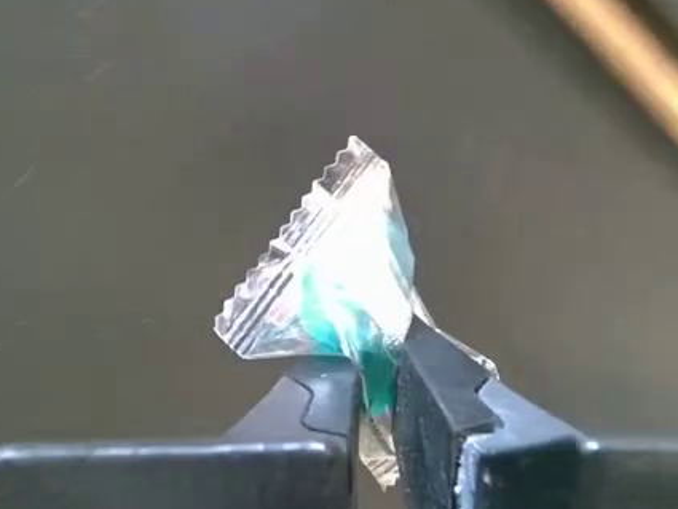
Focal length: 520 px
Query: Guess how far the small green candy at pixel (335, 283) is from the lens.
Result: 3.6 inches
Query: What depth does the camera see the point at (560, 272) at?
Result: 6.3 inches
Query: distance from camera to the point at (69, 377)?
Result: 6.8 inches
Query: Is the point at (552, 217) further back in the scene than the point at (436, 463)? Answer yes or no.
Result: yes
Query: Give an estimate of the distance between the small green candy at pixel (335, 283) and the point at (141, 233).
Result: 3.4 inches
